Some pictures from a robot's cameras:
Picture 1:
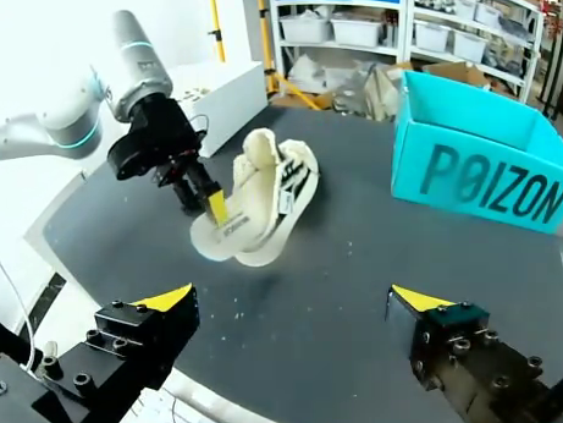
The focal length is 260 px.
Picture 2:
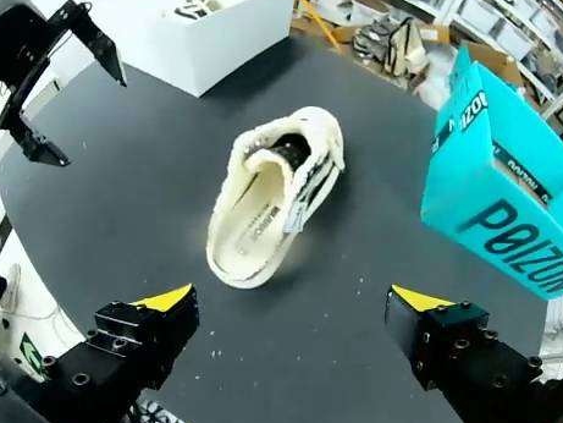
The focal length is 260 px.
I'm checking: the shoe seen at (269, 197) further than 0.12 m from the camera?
Yes
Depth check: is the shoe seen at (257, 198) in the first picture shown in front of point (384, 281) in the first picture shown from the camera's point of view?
No
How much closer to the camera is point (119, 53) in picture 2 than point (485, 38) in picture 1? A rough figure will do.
1.06 m
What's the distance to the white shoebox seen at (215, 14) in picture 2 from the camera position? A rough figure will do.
About 0.29 m
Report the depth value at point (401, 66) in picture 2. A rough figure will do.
About 1.37 m
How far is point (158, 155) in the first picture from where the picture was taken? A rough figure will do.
About 0.28 m
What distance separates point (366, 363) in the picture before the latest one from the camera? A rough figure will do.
About 0.26 m
